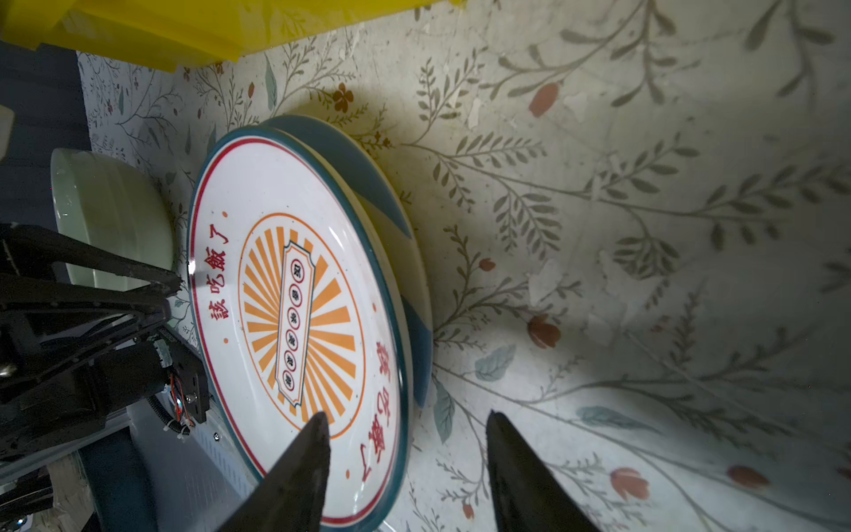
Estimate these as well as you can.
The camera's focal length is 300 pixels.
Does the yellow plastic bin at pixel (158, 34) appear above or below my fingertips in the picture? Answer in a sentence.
The yellow plastic bin at pixel (158, 34) appears above the fingertips in the picture.
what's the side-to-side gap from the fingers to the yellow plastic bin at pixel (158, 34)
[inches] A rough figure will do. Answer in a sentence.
It comes to 5 in left.
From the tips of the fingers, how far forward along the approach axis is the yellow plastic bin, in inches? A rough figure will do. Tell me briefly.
Looks like 5 in.
